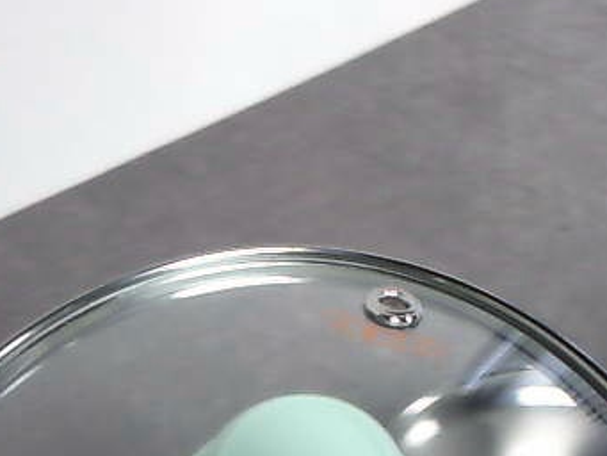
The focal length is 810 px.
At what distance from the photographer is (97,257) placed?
59.8 cm

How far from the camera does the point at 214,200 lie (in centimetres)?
64.6

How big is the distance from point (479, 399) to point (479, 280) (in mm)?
424

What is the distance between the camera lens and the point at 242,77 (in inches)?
28.79

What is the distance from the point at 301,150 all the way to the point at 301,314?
1.723 feet

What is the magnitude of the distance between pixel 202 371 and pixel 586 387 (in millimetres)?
81

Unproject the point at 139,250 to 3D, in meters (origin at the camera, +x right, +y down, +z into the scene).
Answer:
(-0.122, 0.017, 0.604)

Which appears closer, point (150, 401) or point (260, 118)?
point (150, 401)

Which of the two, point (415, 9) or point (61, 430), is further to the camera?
point (415, 9)

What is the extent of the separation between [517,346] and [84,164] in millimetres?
540

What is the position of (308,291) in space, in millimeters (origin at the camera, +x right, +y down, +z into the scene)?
(1, 14, 182)

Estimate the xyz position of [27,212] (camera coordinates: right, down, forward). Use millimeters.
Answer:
(-216, -11, 637)

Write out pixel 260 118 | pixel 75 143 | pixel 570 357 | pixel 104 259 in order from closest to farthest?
pixel 570 357, pixel 104 259, pixel 75 143, pixel 260 118

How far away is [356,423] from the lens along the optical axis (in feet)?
0.375

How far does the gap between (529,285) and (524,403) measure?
1.397ft

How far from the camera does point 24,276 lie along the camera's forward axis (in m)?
0.582

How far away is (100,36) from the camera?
24.25 inches

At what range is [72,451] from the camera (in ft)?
0.499

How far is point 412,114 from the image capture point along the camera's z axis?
0.737 meters

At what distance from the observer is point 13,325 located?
0.546 m

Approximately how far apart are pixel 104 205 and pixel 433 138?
0.935ft

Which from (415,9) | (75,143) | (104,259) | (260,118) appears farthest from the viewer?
(415,9)

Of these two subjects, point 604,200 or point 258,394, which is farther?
point 604,200
